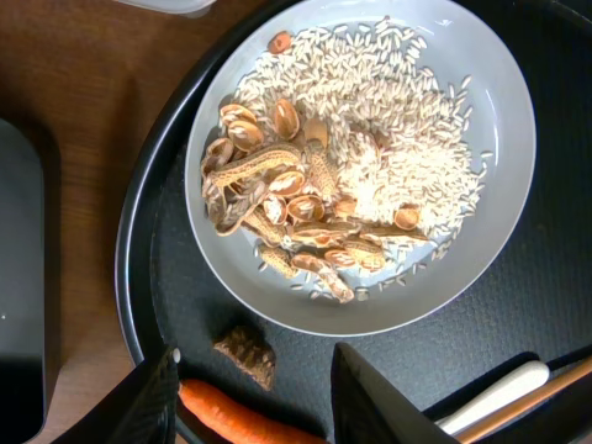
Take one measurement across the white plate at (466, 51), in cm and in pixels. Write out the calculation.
Real size ~ 18.5 cm
Edges: (185, 167), (532, 167)
Size in the image = 532 - 185 = 347 px
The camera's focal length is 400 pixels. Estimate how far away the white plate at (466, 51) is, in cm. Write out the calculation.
Distance = focal length * real size / size in the image = 400 * 18.5 / 347 = 21.3 cm
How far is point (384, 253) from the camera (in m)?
0.24
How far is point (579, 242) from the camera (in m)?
0.26
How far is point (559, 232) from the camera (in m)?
0.25
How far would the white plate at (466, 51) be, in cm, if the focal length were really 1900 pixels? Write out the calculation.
Distance = focal length * real size / size in the image = 1900 * 18.5 / 347 = 101.3 cm
